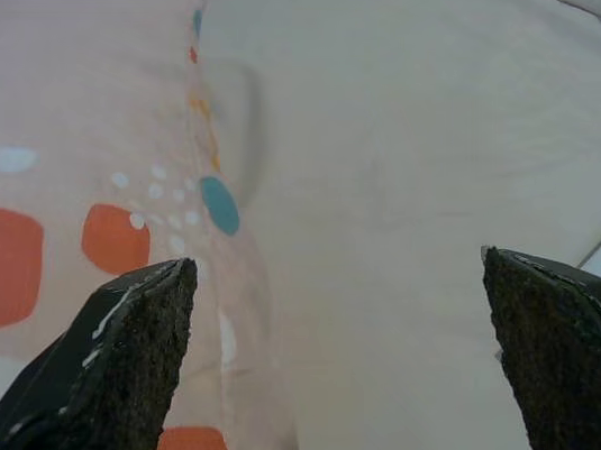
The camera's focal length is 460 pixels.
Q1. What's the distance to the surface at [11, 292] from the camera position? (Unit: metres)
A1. 0.11 m

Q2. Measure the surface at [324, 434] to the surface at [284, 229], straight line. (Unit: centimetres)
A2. 14 cm

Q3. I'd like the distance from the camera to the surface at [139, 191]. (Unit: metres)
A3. 0.16 m

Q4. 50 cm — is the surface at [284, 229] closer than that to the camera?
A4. Yes

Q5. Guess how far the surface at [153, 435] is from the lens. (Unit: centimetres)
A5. 8 cm

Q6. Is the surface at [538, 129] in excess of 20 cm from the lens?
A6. Yes

